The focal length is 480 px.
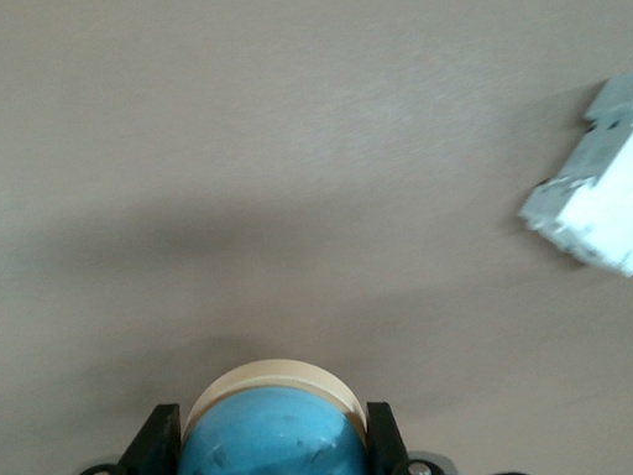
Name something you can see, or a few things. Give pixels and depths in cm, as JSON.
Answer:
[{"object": "blue bell", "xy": [272, 471], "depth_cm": 12.2}]

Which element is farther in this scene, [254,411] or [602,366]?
[602,366]

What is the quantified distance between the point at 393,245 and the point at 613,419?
0.143 meters

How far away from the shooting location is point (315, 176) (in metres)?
0.218

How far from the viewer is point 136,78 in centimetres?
20.9

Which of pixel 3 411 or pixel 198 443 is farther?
pixel 3 411

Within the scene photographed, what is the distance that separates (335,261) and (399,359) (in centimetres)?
5.7

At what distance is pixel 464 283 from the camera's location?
22.7cm

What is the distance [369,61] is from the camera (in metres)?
0.212

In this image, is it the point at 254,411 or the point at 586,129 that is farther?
the point at 586,129

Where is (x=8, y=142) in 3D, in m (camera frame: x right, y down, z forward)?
(-0.138, -0.042, 0.209)

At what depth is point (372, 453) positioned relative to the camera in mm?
134

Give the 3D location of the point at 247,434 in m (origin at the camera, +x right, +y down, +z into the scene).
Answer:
(-0.018, 0.053, 0.126)

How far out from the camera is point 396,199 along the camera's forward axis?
22.0 cm

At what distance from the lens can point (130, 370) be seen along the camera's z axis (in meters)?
0.225

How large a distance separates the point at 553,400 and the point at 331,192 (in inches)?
5.91

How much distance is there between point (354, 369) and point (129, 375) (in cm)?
10.8

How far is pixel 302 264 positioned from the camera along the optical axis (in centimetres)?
22.2
